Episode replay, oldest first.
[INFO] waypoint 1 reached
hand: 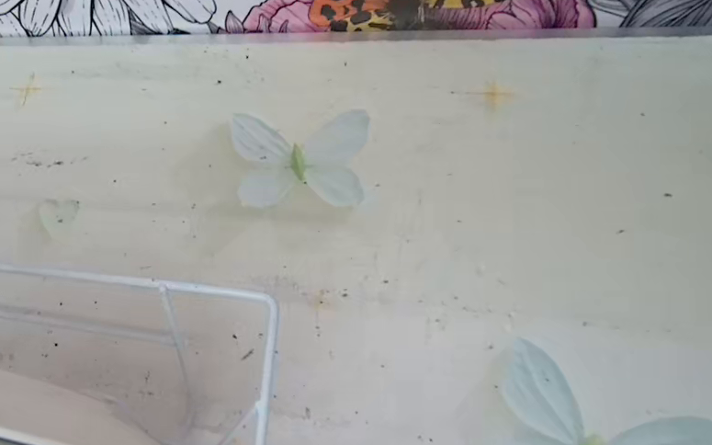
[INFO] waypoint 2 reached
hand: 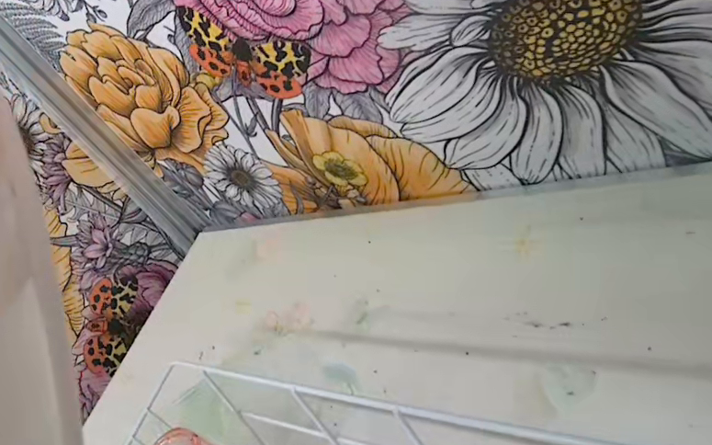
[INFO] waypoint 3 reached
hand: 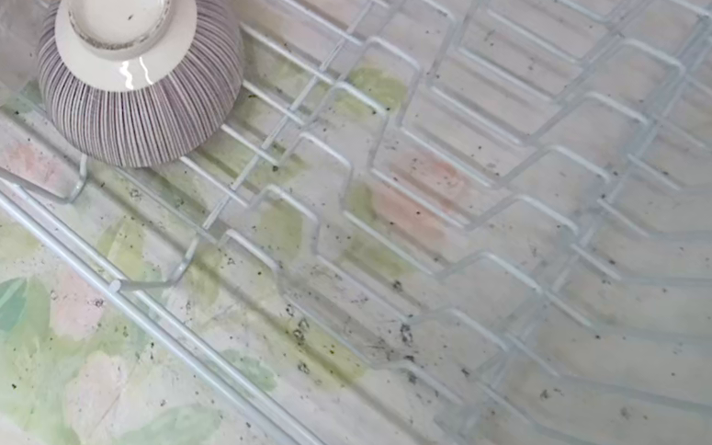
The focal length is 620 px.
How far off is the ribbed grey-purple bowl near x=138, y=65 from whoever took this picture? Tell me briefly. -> Looks like 27.0 centimeters.
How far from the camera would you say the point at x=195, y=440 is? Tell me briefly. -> Estimated at 30.5 centimeters.
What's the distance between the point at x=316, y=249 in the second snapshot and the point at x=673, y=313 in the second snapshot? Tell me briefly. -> About 35.4 centimeters.
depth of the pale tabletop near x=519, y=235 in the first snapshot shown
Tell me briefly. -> Approximately 45.1 centimeters.
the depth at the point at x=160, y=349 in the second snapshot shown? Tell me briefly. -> Around 79.8 centimeters.
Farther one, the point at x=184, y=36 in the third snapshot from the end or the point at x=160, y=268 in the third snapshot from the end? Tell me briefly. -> It's the point at x=184, y=36 in the third snapshot from the end.
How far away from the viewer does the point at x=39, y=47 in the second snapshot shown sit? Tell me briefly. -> Approximately 79.6 centimeters.
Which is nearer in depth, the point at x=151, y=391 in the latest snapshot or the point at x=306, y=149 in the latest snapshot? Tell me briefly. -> The nearer one is the point at x=151, y=391 in the latest snapshot.
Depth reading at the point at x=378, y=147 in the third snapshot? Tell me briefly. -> The camera is 36.0 centimeters from the point at x=378, y=147 in the third snapshot.
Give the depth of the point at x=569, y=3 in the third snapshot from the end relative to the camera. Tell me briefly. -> Maybe 54.9 centimeters.
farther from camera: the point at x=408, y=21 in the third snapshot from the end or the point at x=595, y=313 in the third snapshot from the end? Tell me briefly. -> The point at x=408, y=21 in the third snapshot from the end lies farther out.
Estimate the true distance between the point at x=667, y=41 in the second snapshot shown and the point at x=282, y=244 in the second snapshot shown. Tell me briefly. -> About 43.0 centimeters, straight-line.
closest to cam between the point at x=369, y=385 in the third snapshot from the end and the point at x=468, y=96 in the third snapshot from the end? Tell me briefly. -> The point at x=369, y=385 in the third snapshot from the end, I think.
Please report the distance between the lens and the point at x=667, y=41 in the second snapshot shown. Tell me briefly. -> I'd say 50.3 centimeters.
